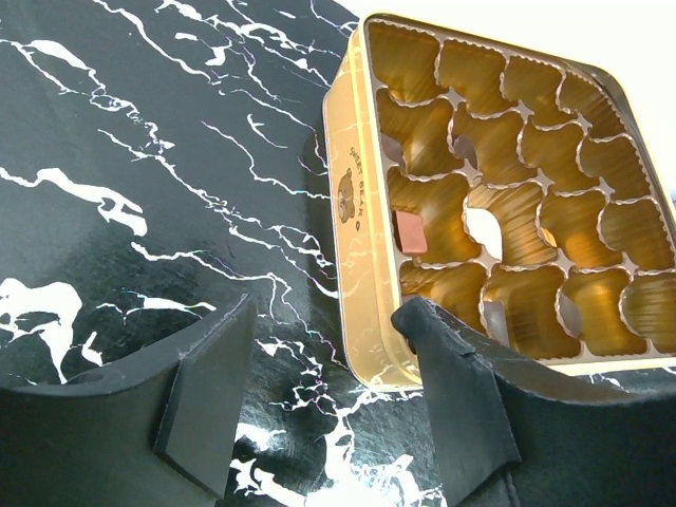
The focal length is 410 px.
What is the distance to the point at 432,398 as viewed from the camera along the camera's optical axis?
12.3cm

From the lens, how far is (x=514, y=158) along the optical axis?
9.38 inches

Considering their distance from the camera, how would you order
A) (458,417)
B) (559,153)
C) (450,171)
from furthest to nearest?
(559,153), (450,171), (458,417)

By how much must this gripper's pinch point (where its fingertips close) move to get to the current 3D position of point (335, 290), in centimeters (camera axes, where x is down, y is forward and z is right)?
(-0.3, 5.8, 0.0)

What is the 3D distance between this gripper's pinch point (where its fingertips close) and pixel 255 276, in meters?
0.062

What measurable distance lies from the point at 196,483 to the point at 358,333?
0.319 feet

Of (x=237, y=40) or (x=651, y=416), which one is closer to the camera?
(x=651, y=416)

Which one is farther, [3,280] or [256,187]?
[256,187]

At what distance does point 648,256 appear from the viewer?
0.690ft

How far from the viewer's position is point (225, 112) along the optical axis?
22.2cm

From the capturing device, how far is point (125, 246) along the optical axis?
0.182 m

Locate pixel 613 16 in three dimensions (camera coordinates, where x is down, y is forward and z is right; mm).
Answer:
(-233, 394, 265)

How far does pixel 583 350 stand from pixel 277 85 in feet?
0.694

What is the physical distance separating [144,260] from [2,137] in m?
0.083

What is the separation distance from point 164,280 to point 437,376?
4.99 inches

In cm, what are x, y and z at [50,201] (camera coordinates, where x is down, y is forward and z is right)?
(-2.5, 17.9, -12.7)

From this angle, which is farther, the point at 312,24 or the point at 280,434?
the point at 312,24

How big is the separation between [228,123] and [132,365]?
16.8 cm

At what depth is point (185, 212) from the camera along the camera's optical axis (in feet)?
0.643

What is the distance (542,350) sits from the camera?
7.86 inches

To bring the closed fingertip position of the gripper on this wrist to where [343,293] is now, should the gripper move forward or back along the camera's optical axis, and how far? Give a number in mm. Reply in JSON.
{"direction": "forward", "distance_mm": 47}

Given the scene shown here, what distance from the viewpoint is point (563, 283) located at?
0.205 m

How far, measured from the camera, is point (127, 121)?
0.665 feet

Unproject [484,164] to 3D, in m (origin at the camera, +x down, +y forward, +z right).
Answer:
(-0.056, 0.246, 0.087)

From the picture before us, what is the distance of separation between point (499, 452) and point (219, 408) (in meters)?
0.070

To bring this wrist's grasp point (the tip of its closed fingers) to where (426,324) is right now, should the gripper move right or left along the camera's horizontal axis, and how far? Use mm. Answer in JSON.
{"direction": "right", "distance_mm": 30}

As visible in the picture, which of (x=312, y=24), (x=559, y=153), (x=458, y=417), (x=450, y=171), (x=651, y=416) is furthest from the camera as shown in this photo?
(x=312, y=24)
